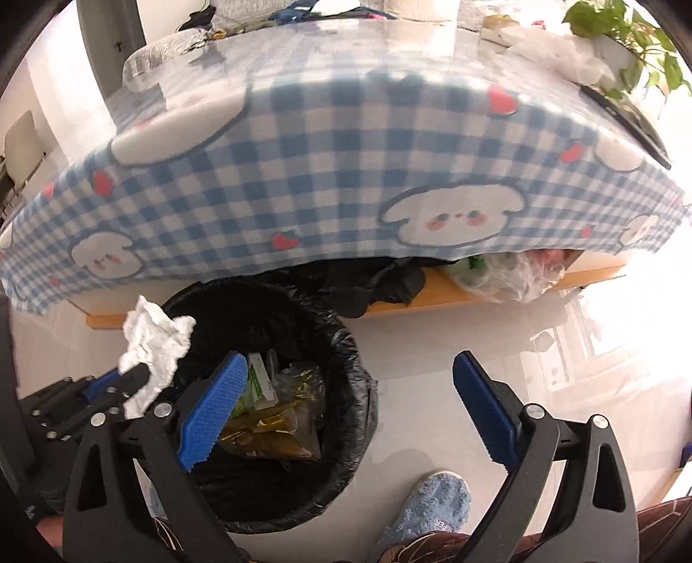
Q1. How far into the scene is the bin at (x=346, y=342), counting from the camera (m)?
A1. 0.239 metres

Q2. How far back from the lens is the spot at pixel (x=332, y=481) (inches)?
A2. 7.1 inches

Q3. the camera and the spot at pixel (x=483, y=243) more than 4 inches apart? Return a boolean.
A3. true

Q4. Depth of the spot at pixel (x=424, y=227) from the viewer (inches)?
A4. 8.0 inches

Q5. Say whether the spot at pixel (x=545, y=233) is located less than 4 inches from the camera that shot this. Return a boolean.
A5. false

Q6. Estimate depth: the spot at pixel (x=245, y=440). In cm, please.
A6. 31.6 centimetres

